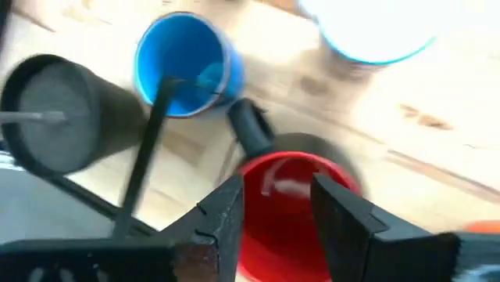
Once the picture is rotated 180 degrees, which would have the smaller top-origin y pixel value, the handle seen at (251, 126) or the blue mug seen at (186, 51)?

the handle

With image rows numbered from the top starting at zero, is the row number of the handle seen at (251, 126) smaller than that of the blue mug seen at (186, 51)?

no

